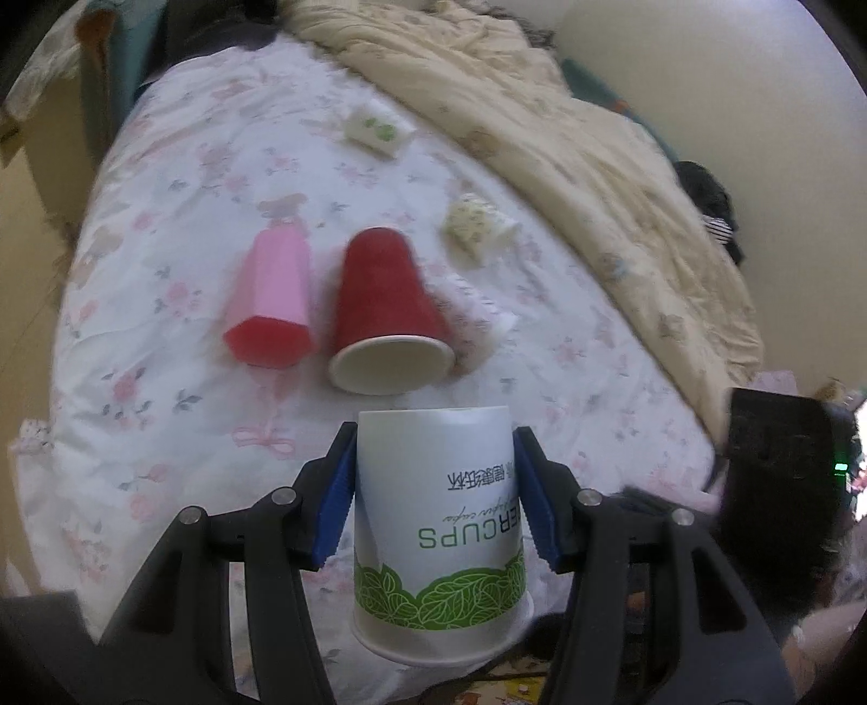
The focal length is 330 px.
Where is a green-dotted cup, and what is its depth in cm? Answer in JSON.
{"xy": [377, 130], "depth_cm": 36.1}
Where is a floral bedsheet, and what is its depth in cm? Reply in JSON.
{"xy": [163, 337], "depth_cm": 18.7}
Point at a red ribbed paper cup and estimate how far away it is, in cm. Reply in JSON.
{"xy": [388, 312], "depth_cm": 21.0}
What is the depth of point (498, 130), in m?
0.443
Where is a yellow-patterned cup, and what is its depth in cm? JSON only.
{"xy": [477, 225], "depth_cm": 35.3}
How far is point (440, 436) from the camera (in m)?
0.088
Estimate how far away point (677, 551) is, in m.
0.050
